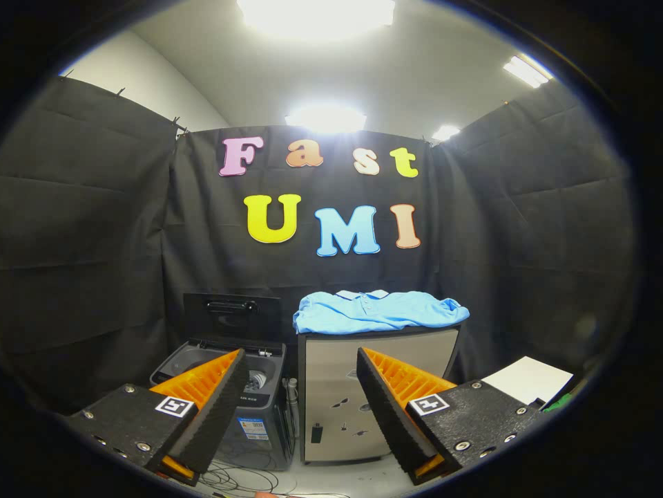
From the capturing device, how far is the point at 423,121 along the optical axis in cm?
225.0

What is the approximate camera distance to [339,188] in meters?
1.303

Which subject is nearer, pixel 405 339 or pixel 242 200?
pixel 405 339

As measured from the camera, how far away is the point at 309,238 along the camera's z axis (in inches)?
49.27

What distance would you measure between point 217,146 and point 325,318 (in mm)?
1300

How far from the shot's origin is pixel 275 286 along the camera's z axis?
1176 millimetres

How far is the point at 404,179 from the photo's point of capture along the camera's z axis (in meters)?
1.365

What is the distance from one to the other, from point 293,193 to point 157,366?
4.364ft

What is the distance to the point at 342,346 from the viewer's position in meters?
0.430

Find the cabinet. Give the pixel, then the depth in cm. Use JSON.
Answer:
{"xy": [342, 407], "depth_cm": 45.5}

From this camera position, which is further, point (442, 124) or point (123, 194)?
point (442, 124)

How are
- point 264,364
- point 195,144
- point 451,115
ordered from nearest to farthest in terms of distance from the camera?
point 264,364 → point 195,144 → point 451,115

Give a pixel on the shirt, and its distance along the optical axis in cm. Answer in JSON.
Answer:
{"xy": [378, 310], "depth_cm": 50.6}

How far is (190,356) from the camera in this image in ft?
1.870

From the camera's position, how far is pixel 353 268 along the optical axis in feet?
4.086

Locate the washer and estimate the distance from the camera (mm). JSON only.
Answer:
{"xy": [262, 416], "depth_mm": 398}

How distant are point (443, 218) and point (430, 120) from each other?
1.951 meters

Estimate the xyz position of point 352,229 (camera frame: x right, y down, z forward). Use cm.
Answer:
(12.0, -12.8, 127.0)

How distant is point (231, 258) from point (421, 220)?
1.143 meters

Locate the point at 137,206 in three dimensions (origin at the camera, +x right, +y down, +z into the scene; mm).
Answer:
(-899, -247, 752)
